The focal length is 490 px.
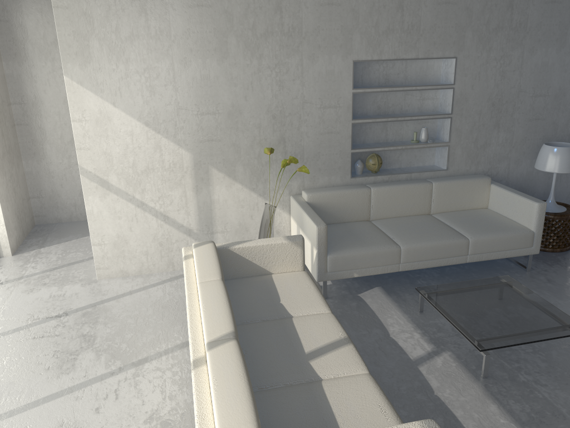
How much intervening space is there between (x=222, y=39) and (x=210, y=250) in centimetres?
173

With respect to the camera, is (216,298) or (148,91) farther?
(148,91)

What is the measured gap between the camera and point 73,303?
147 inches

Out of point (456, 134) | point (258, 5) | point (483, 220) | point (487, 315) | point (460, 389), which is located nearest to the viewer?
point (460, 389)

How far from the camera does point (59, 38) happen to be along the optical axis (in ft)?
11.5

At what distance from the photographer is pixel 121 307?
3.66 metres

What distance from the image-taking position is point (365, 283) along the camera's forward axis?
12.8 feet

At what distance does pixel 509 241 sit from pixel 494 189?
2.15 ft

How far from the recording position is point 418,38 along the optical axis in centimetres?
407

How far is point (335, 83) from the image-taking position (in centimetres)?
404

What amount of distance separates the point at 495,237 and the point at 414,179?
929 mm

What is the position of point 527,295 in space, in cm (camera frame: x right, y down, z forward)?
(162, 54, 329)

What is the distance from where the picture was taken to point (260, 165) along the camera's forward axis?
13.5 ft

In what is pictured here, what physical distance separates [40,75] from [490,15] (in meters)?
4.30

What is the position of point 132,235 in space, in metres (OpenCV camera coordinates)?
(-1.25, 0.18, 4.05)

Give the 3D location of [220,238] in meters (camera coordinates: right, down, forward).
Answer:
(-0.56, 0.21, 4.23)

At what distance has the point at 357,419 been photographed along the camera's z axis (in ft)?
6.49

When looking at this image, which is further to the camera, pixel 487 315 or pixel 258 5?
pixel 258 5

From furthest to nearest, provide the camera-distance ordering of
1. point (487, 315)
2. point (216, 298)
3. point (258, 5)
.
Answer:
point (258, 5)
point (487, 315)
point (216, 298)

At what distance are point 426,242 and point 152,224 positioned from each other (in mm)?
2188

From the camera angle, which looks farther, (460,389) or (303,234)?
(303,234)

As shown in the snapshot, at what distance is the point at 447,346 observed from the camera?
3087mm

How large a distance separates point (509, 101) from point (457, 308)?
2.25 meters
